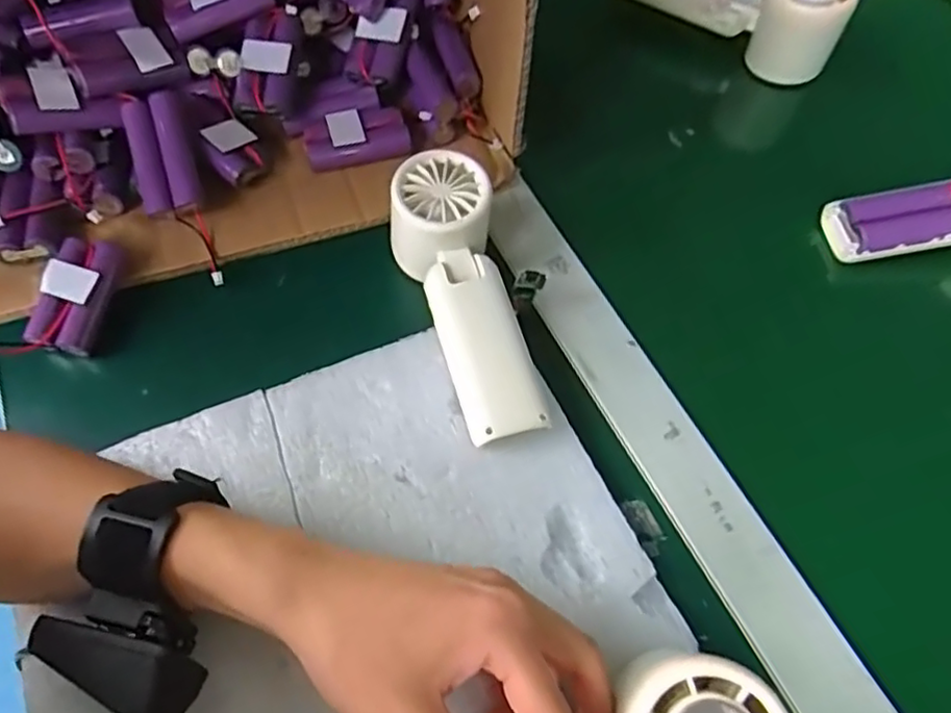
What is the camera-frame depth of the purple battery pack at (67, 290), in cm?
37.7
